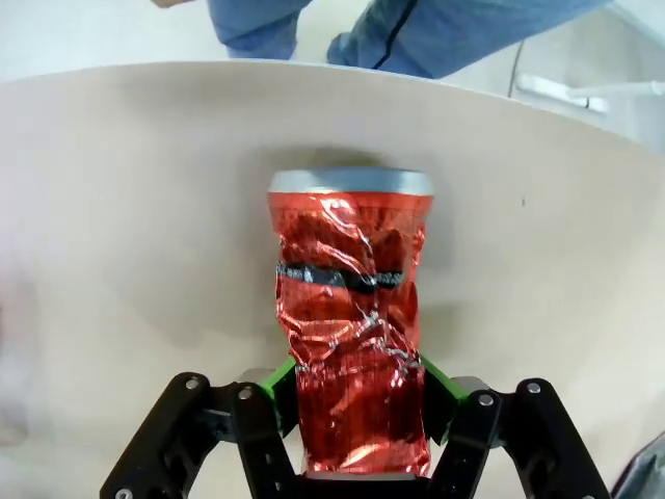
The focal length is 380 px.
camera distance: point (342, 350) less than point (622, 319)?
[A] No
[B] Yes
B
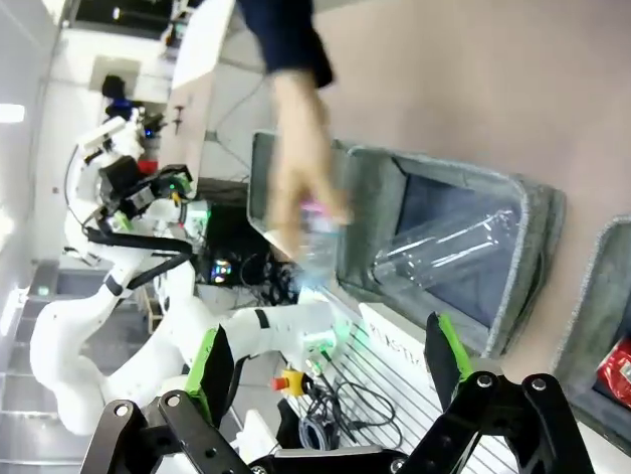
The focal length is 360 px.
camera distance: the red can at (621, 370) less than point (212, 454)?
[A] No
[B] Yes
A
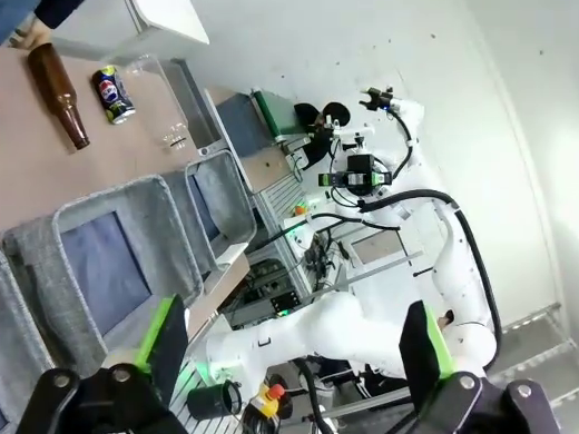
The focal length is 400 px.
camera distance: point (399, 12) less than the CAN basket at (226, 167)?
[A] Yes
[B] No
B
